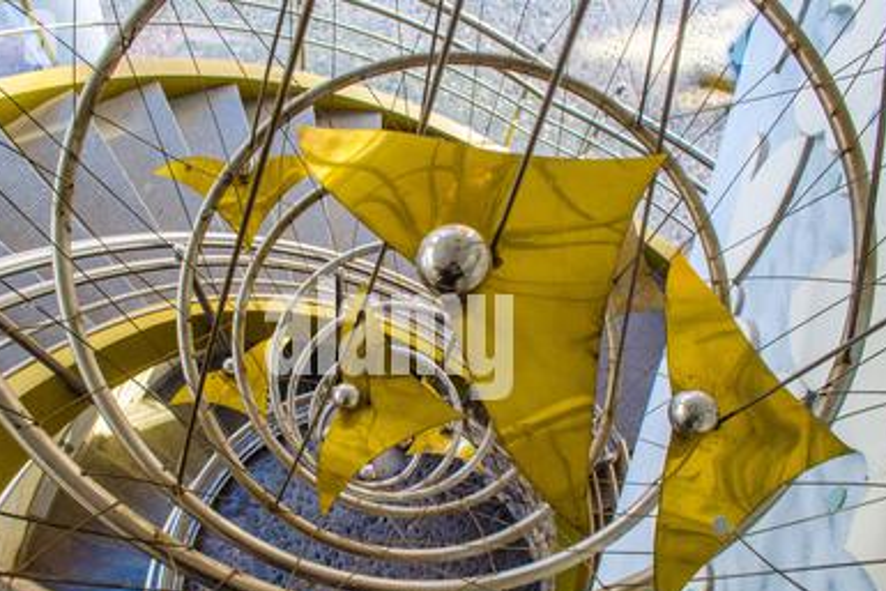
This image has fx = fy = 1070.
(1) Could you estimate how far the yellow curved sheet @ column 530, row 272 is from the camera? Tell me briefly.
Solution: Somewhere near 1.47 metres.
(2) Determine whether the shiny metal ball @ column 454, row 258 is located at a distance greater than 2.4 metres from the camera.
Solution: No
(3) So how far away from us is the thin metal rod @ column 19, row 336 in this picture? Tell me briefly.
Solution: I'd say 2.77 metres.
